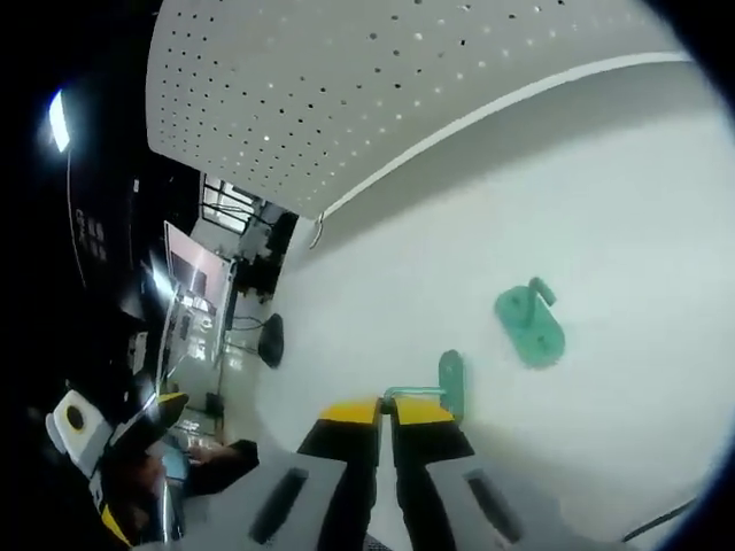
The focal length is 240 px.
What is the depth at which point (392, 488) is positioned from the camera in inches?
4.97

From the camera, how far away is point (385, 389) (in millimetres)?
170

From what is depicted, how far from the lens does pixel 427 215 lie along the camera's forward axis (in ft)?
0.66

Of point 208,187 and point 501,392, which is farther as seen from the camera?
point 208,187

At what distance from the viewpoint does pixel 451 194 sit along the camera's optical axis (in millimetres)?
185

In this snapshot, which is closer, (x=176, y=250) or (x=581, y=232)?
(x=581, y=232)

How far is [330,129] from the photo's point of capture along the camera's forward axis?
0.23 m

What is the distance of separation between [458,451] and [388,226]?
0.21m

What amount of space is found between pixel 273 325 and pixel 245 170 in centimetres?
26.6

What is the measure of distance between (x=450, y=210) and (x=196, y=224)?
6.74m

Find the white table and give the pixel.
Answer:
[643,230]

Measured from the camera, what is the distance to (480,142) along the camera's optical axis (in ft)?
0.58

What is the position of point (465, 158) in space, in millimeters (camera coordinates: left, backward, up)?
(-72, -185, 107)

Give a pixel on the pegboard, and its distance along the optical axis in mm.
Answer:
[379,103], 190 mm

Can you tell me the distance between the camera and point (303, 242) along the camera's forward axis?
461 millimetres

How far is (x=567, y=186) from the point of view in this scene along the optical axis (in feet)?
0.35

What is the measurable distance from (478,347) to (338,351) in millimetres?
151

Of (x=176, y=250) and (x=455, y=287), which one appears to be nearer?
(x=455, y=287)

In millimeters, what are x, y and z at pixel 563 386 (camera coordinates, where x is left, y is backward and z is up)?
(-84, -82, -49)
